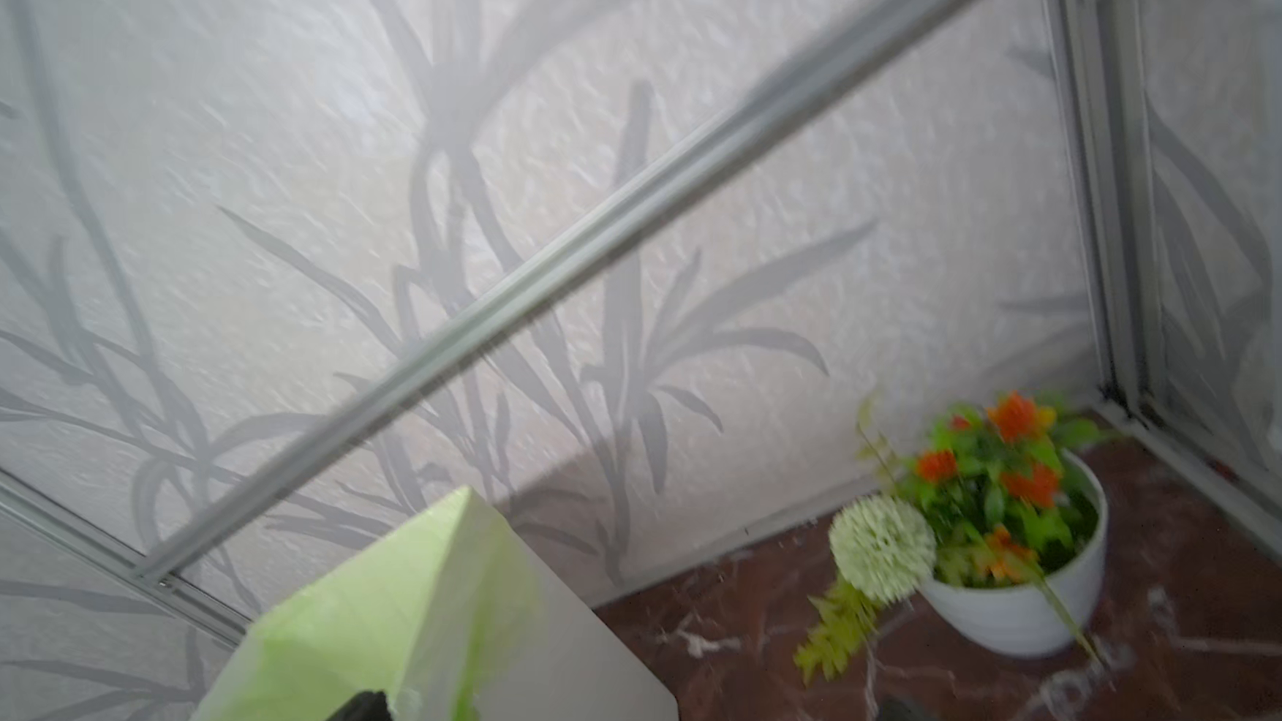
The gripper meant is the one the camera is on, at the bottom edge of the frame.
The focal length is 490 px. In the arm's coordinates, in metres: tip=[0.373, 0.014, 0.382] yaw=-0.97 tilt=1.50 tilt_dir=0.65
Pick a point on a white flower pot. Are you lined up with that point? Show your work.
White flower pot: pixel (1011, 621)
Where the gripper would land if it went straight down: below the picture
Error right in the picture ≈ 0.112 m
Error up in the picture ≈ 0.158 m
Picture right, in the arm's axes = (cos(yaw), sin(yaw)) = (cos(-0.97), sin(-0.97)) = (0.565, -0.825)
Picture up, in the arm's axes = (-sin(yaw), cos(yaw)) = (0.825, 0.565)
Move = error right × picture right + error up × picture up = 0.112 × (0.565, -0.825) + 0.158 × (0.825, 0.565) = (0.194, -0.003) m
New position = tip + move = (0.373, 0.014) + (0.194, -0.003) = (0.567, 0.011) m
Distance to move = √(0.194² + (-0.003)²) = 0.194 m
Lined up (within 0.02 m)? 0.194 ≥ 0.02, so no
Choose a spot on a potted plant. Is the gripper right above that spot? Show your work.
Potted plant: pixel (981, 532)
Where the gripper would land if it went straight down: below the picture
Error right in the picture ≈ 0.122 m
Error up in the picture ≈ 0.183 m
Picture right, in the arm's axes = (cos(yaw), sin(yaw)) = (cos(-0.97), sin(-0.97)) = (0.565, -0.825)
Picture up, in the arm's axes = (-sin(yaw), cos(yaw)) = (0.825, 0.565)
Move = error right × picture right + error up × picture up = 0.122 × (0.565, -0.825) + 0.183 × (0.825, 0.565) = (0.220, 0.003) m
New position = tip + move = (0.373, 0.014) + (0.220, 0.003) = (0.593, 0.017) m
Distance to move = √(0.220² + 0.003²) = 0.220 m
Lined up (within 0.02 m)? 0.220 ≥ 0.02, so no
